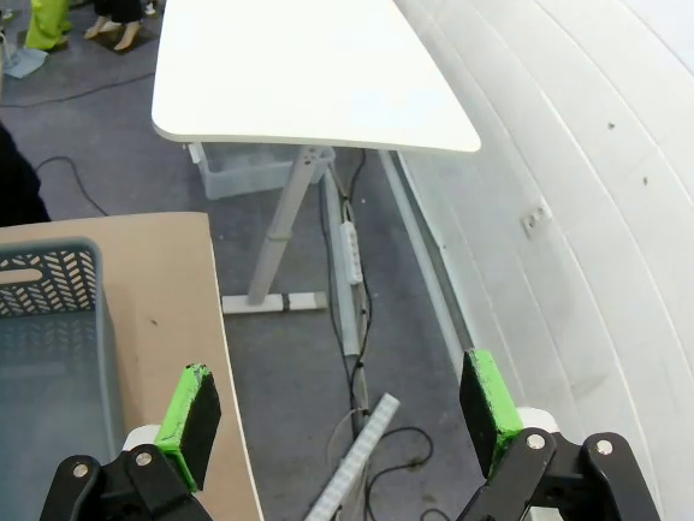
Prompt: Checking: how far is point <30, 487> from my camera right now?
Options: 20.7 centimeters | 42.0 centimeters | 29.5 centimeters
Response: 29.5 centimeters

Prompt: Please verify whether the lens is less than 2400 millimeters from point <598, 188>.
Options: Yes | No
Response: Yes

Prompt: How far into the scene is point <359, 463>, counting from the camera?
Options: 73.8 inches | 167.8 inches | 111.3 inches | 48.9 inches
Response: 48.9 inches

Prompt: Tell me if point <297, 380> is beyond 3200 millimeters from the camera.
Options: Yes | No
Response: No

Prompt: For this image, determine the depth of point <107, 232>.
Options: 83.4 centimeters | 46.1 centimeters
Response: 46.1 centimeters

